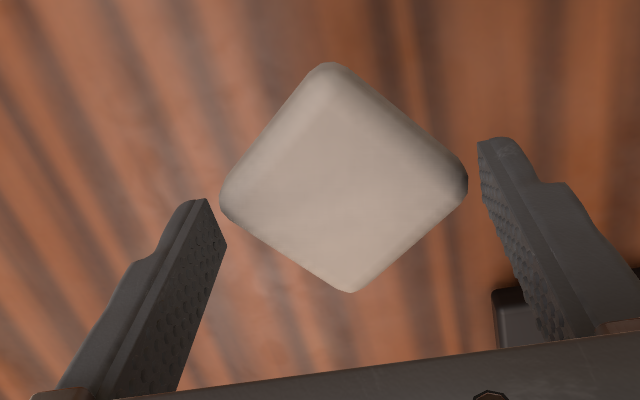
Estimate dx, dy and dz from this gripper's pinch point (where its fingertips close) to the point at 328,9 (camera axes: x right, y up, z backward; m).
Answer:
(-0.004, 0.075, -0.043)

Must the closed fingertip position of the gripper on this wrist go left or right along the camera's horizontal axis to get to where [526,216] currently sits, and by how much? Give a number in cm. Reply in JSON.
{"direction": "right", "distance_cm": 3.8}

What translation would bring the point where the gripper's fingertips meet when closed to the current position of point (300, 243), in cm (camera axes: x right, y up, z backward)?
(-1.3, -1.5, -0.1)

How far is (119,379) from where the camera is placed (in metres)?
0.098

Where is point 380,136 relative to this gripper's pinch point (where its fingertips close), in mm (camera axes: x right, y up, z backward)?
(10, 17, 19)

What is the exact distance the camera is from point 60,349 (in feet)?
1.025

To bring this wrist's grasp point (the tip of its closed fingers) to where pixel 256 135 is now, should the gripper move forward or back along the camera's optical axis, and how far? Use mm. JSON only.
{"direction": "forward", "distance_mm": 73}

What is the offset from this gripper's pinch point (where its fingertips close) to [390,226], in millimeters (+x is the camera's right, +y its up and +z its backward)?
(15, -9, 4)

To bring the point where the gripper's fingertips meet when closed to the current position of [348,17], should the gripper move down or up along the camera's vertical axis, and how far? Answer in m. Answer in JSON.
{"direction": "up", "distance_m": 0.072}

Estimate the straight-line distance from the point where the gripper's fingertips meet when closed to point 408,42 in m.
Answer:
0.085

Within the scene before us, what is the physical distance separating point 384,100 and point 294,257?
0.057 meters

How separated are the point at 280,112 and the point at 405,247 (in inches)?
2.25

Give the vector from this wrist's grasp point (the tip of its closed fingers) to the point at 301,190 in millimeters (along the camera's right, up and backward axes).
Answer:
(-12, 2, 9)

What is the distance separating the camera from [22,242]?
10.56 inches

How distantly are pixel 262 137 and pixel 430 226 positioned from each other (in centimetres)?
5.8

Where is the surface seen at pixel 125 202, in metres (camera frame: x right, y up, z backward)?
(-0.099, -0.001, -0.251)

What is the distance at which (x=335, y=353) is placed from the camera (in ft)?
0.985

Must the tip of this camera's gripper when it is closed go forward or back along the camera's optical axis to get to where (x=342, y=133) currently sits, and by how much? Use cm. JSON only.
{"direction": "back", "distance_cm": 1.9}

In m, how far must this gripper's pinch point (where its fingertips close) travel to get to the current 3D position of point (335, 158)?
0.019

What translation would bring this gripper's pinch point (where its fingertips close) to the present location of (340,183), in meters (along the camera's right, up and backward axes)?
(-0.001, 0.004, 0.011)
